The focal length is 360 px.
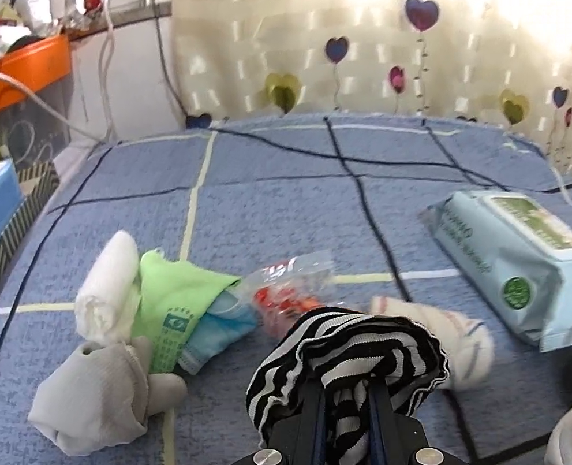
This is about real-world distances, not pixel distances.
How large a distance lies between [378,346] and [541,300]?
167 millimetres

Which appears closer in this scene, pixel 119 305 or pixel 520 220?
pixel 119 305

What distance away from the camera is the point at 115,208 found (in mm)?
353

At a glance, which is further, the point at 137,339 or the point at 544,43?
the point at 544,43

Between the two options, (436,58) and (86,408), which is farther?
(436,58)

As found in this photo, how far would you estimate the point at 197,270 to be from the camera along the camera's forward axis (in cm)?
23.7

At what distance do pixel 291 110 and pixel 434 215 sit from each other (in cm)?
34.0

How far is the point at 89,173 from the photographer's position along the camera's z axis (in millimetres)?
430

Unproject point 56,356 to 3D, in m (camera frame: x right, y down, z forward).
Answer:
(-0.171, 0.078, 0.208)

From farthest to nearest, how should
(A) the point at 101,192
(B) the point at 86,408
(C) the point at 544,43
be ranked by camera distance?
(C) the point at 544,43
(A) the point at 101,192
(B) the point at 86,408

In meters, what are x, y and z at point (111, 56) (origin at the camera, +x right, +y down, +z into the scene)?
(-0.320, -0.325, 0.531)

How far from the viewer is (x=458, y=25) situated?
48.1 centimetres

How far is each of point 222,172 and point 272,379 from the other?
32.6 cm

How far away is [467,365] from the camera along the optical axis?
0.16 meters

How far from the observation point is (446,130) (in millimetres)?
530

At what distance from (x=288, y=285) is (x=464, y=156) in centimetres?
37.9

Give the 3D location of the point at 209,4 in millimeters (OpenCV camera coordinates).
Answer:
(-120, -326, 423)

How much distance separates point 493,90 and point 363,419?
0.69 metres

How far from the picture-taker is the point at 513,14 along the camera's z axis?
0.47m

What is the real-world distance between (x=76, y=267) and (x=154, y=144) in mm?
258

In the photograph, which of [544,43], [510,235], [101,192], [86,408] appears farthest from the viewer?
[544,43]

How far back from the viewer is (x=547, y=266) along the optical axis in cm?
19.0

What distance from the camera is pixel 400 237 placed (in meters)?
0.31
